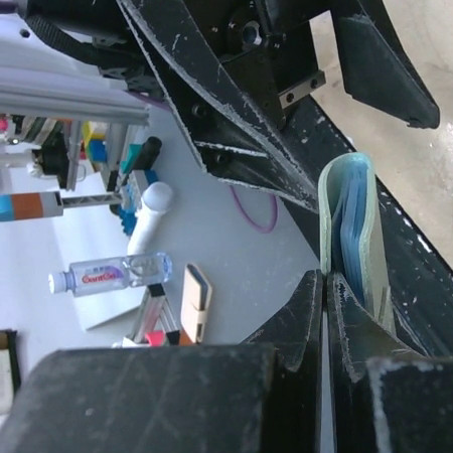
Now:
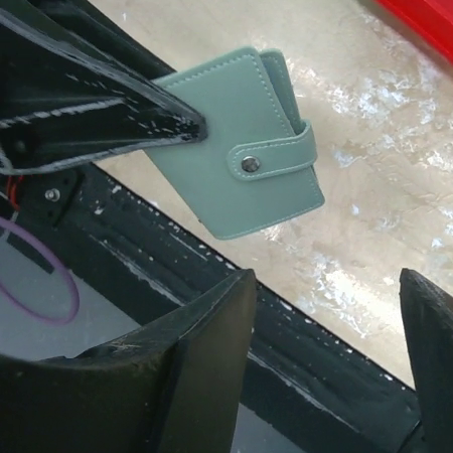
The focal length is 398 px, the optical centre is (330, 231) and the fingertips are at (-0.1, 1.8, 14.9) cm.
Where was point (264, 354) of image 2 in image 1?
[421, 331]
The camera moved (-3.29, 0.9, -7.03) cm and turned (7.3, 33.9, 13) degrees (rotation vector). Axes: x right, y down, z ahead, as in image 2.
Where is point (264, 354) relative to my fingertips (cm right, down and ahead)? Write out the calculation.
In image 1: (421, 331)
Lens distortion: small
Without the rotation = (421, 331) rotated by (-7.3, -33.9, -13) degrees = (207, 395)
Parallax in x = 207 - 264 = -57 px
Pixels from centre = 207 - 330 = -123 px
Depth = (focal length * move right - pixels from centre * move ahead) / parallax = (398 * (-3.29) - (-123) * (-7.03)) / (-57) = (-1309.42 - 864.69) / (-57) = -2174.11 / (-57) = 38.1 cm
Right of the camera = (x - centre x) * depth / focal length = (264 - 330) * 38.1 / 398 = -6.3 cm
Down from the camera = (y - centre y) * depth / focal length = (354 - 231) * 38.1 / 398 = 11.8 cm
Offset = (right, down, depth) - fingertips = (-6.3, 11.8, 38.1) - (-0.1, 1.8, 14.9) = (-6.2, 10.0, 23.2) cm
Between the fingers? no
